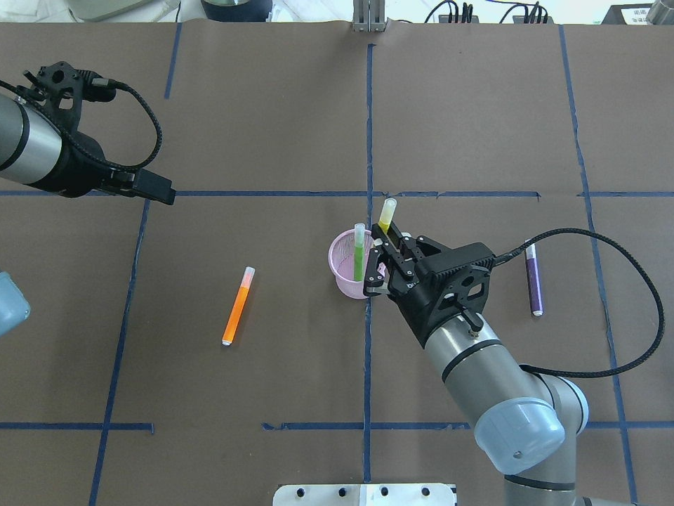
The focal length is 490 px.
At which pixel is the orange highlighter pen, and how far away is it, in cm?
(249, 271), 83.5 cm
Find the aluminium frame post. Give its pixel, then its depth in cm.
(369, 16), 99.2 cm
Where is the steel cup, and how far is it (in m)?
(662, 12), 1.075 m
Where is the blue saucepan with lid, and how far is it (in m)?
(218, 10), 1.104 m
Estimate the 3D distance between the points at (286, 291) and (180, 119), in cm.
40.9
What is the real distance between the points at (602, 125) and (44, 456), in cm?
110.8
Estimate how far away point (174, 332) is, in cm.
80.3
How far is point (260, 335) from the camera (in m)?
0.807
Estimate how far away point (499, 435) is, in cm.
44.9
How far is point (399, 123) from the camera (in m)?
0.952
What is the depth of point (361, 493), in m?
0.699
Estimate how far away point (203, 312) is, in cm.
81.9
